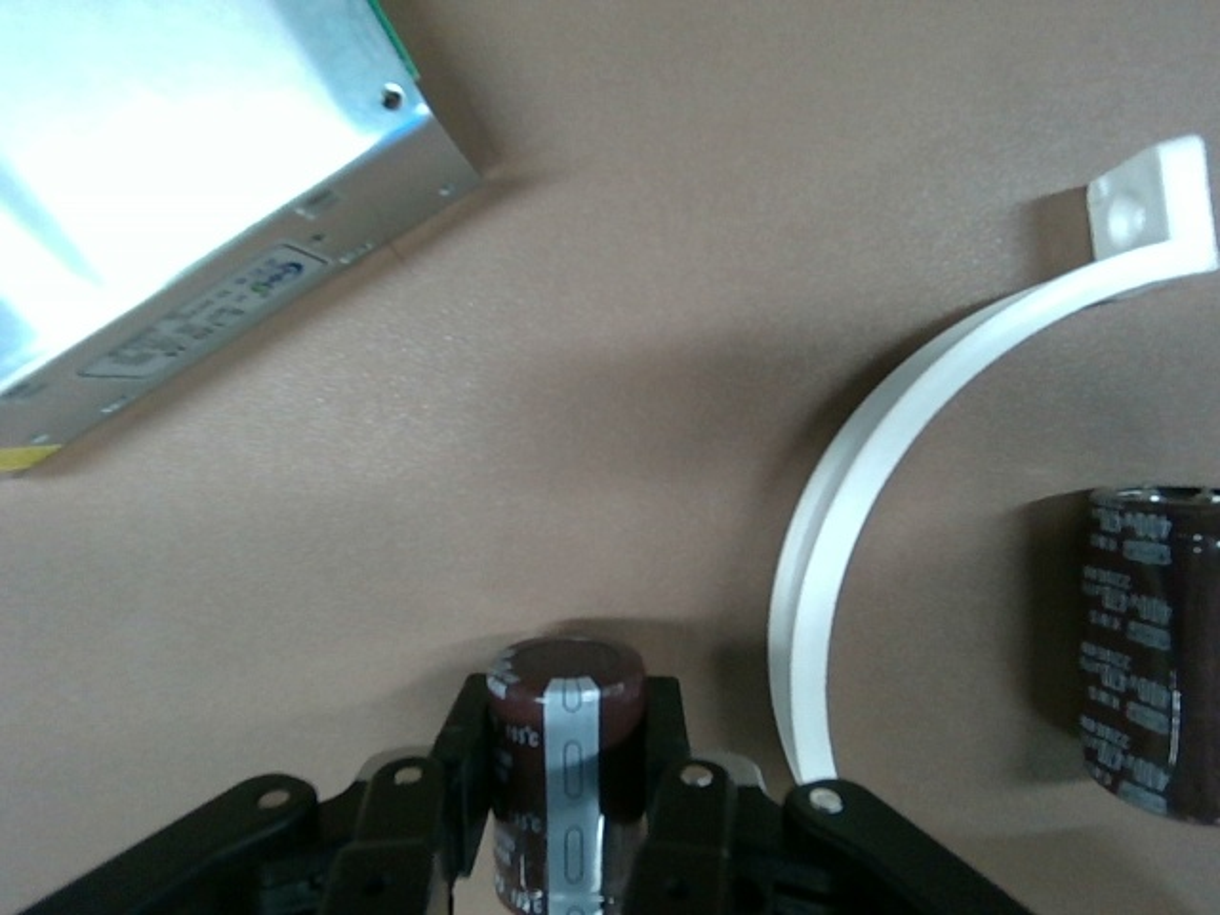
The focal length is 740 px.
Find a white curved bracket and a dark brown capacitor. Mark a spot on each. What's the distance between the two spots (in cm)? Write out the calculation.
White curved bracket: pixel (1150, 208), depth ≈ 13.6 cm
Dark brown capacitor: pixel (1150, 649), depth ≈ 14.1 cm
Offset across the image ≈ 8.3 cm
Depth offset = 14.1 - 13.6 = 0.5 cm
Straight-line distance = sqrt(offset across the image^2 + depth offset^2) = sqrt(8.3^2 + 0.5^2) = 8.3 cm
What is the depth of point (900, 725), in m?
0.17
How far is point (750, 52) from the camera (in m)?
0.15
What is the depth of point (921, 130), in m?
0.15
